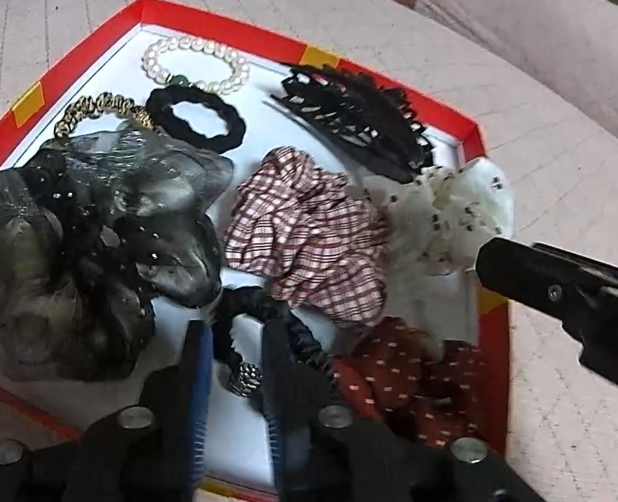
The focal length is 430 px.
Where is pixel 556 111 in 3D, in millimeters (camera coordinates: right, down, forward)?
(317, -164, 457)

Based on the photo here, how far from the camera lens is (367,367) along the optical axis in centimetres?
15.7

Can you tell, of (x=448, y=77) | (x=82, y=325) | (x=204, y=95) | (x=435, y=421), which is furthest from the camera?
(x=448, y=77)

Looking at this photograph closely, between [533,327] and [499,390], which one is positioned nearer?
[499,390]

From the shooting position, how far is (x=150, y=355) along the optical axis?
15.7 cm

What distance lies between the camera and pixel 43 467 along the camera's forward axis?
6.1 cm

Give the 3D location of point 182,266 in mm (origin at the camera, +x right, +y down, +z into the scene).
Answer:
(-41, 5, 137)

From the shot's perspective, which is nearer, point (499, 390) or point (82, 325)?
point (82, 325)

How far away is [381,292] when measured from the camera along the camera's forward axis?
174mm

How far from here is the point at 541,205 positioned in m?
0.328

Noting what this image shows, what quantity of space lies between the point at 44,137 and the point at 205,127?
0.091m

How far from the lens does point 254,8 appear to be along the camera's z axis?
344 millimetres

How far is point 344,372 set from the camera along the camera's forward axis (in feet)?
0.506

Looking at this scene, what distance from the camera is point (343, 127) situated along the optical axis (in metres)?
0.244

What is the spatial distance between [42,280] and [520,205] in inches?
12.77

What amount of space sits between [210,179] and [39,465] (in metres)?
0.106

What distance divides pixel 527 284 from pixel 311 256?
84 millimetres

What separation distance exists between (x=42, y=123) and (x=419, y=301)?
0.222m

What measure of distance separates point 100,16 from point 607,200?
517 millimetres

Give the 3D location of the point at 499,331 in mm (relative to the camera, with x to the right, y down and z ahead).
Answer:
(99, 42, 206)

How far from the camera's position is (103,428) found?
7.1cm

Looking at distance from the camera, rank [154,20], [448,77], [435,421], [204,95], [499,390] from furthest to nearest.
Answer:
[448,77], [154,20], [204,95], [499,390], [435,421]

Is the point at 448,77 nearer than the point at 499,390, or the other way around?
the point at 499,390
